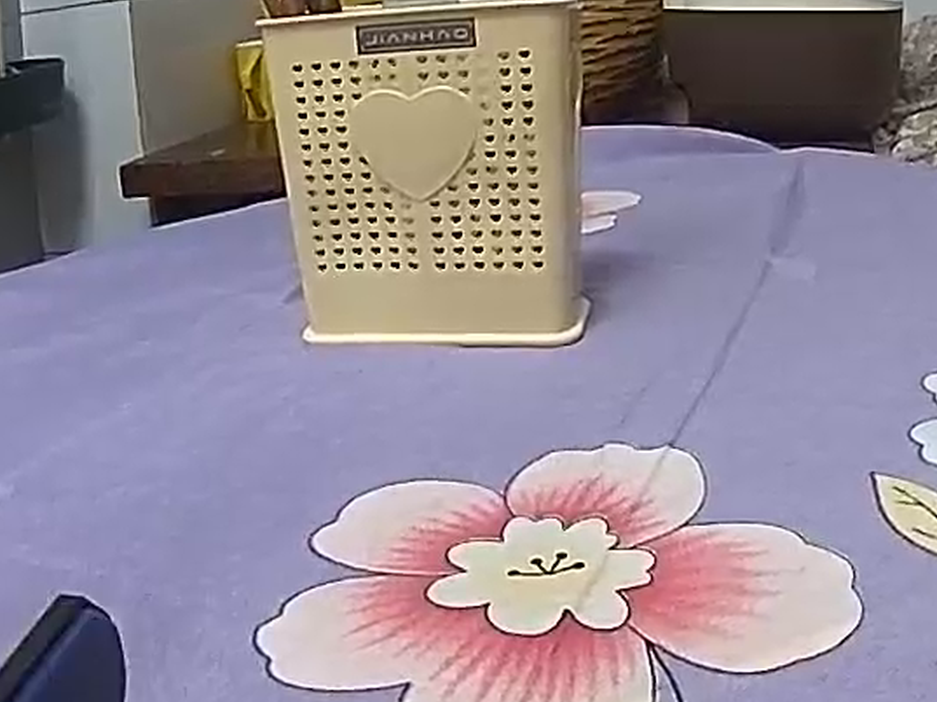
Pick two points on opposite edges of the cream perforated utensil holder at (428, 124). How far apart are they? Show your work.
Real size ≈ 13.3 cm
Edges: (285, 176), (576, 169)
Apparent size = √((576 − 285)² + (176 − 169)²) = 291 px
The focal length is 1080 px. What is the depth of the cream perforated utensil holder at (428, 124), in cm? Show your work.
Depth = focal length × real size ÷ apparent size = 1080 × 13.3 ÷ 291 = 49.4 cm
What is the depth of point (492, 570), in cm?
31.1
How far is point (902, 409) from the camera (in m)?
0.40
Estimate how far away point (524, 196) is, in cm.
47.0
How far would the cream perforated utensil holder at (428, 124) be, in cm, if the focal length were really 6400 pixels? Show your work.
Depth = focal length × real size ÷ apparent size = 6400 × 13.3 ÷ 291 = 292.5 cm
